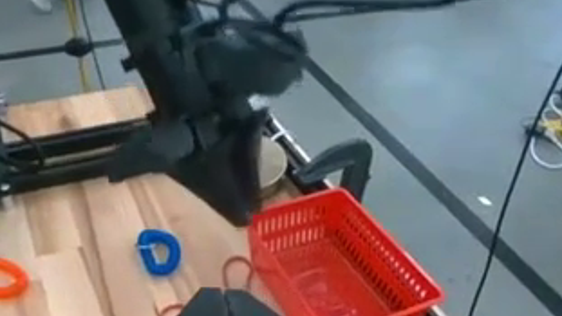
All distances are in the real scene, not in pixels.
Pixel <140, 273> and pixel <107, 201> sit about 4 in from each other.
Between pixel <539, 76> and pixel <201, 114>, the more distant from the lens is pixel <539, 76>.
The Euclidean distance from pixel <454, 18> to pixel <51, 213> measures 122 in.
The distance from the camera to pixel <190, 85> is 15 in.
